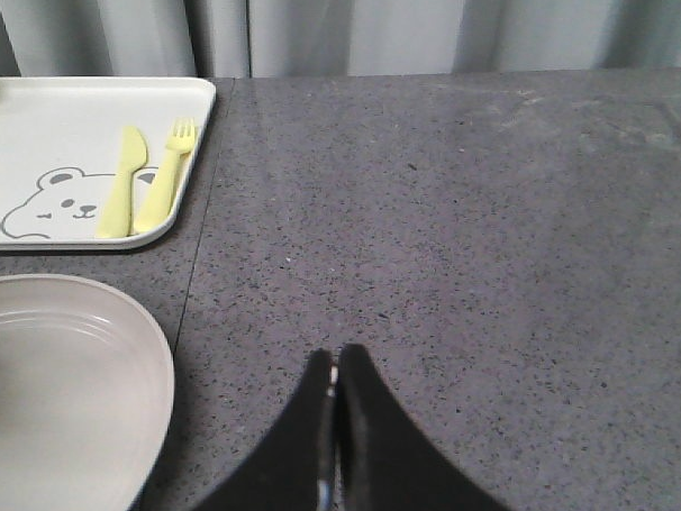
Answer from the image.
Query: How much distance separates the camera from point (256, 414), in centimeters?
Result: 29.2 cm from the camera.
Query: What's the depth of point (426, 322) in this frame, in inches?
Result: Its depth is about 13.4 in.
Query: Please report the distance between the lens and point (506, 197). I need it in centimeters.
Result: About 44.2 cm from the camera.
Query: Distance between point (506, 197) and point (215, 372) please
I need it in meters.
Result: Straight line: 0.265 m.
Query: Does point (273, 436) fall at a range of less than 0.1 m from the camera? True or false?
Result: true
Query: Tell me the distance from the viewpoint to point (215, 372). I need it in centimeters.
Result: Maybe 31.3 cm.
